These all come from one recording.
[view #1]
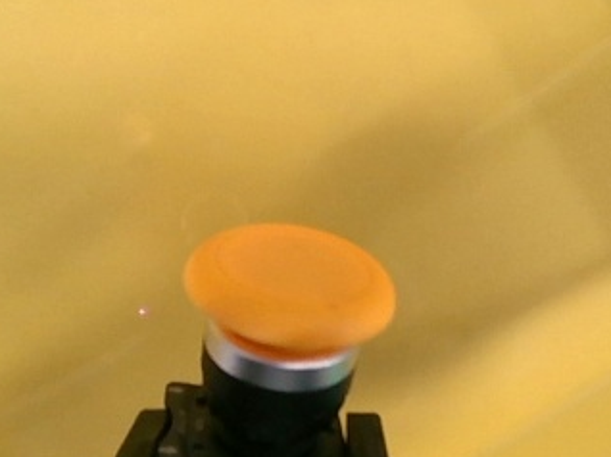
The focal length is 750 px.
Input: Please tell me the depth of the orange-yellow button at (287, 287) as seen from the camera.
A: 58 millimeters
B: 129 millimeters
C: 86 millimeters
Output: B
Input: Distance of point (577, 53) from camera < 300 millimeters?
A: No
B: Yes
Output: B
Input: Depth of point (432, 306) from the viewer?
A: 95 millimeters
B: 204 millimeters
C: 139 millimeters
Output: B
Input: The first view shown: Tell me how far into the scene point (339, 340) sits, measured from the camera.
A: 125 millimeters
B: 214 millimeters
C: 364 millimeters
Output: A
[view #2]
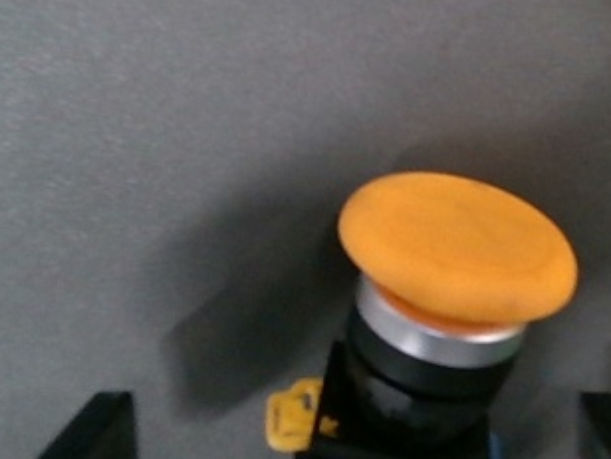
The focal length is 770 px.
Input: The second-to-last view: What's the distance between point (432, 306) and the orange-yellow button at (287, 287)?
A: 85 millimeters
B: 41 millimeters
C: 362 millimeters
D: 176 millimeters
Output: A
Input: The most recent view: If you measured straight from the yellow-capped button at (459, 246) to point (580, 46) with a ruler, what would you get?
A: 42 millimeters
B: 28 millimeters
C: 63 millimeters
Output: A
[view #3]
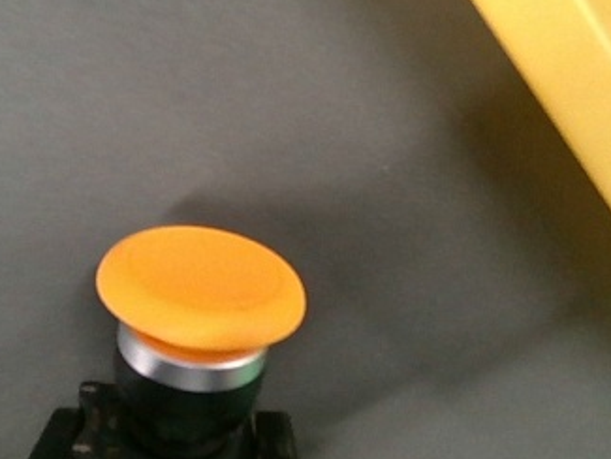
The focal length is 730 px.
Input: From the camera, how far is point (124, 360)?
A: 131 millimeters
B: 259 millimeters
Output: A
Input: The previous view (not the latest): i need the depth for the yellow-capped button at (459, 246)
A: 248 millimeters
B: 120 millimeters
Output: B
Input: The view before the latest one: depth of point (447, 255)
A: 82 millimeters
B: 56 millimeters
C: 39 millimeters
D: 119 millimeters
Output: D
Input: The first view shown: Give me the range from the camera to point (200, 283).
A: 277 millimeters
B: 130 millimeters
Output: B
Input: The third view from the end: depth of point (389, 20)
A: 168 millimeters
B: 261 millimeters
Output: A
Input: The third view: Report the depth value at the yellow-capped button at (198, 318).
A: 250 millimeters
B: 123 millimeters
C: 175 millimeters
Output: B
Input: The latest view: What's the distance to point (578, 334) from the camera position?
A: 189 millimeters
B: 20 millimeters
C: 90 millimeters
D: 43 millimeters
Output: A
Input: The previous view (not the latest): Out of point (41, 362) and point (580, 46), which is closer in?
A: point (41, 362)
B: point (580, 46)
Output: B
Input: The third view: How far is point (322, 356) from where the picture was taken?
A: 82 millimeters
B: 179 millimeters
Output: B
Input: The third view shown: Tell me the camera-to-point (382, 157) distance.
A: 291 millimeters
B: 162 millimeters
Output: B
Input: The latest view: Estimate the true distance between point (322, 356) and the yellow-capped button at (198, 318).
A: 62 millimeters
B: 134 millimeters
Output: A
